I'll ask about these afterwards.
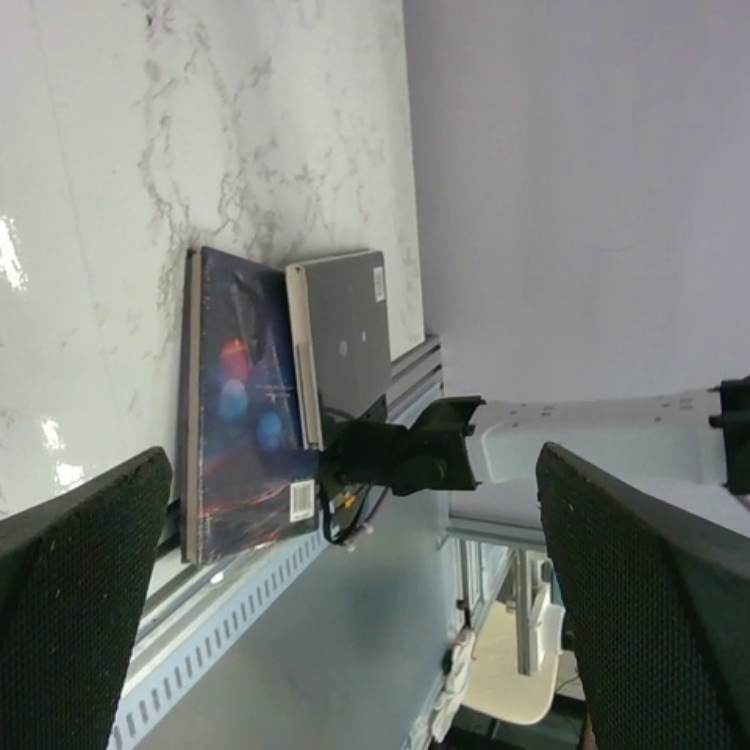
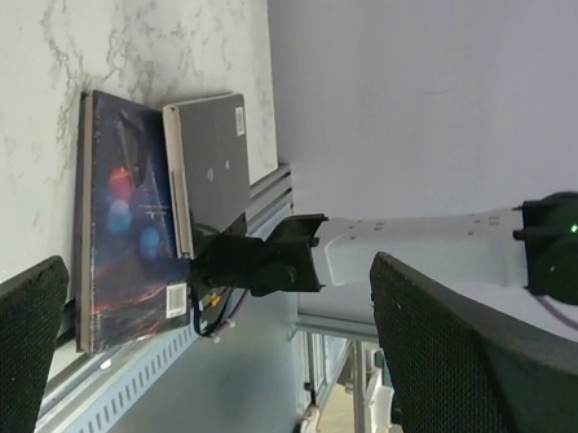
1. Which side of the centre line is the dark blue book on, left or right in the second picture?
Left
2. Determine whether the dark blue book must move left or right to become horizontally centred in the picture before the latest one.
Right
